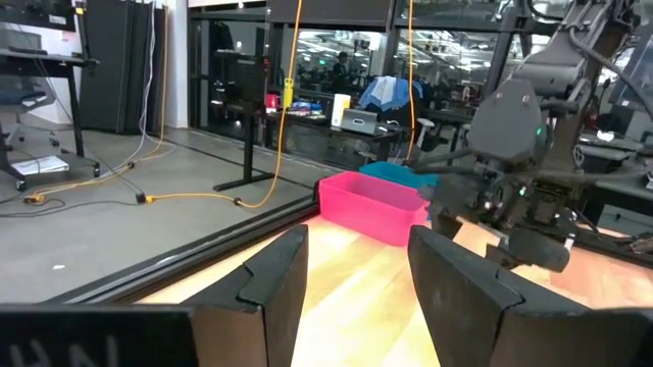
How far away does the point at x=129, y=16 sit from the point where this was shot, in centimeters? 318.6 cm
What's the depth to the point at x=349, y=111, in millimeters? 2224 mm
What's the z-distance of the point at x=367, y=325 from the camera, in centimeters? 35.9 cm
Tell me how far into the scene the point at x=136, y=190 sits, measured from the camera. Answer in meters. 2.508 m
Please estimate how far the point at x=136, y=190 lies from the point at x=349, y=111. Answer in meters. 1.721 m
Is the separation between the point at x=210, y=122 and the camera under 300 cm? nope
